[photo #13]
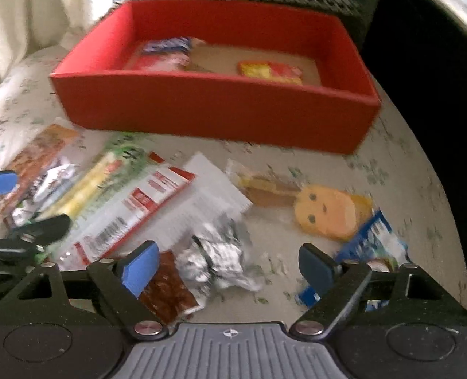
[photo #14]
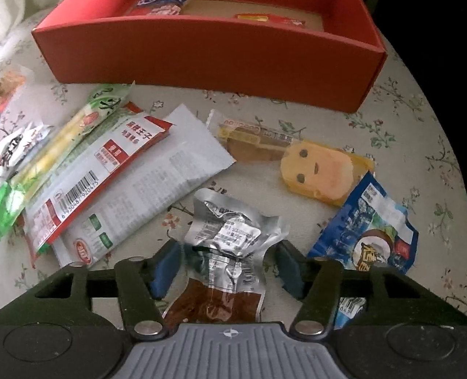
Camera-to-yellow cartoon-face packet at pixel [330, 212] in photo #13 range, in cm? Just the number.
20.1
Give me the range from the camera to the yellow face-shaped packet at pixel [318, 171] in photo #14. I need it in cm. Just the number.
17.4
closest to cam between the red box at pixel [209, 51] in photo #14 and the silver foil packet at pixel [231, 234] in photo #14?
silver foil packet
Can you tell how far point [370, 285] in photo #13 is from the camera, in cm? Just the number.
8.0
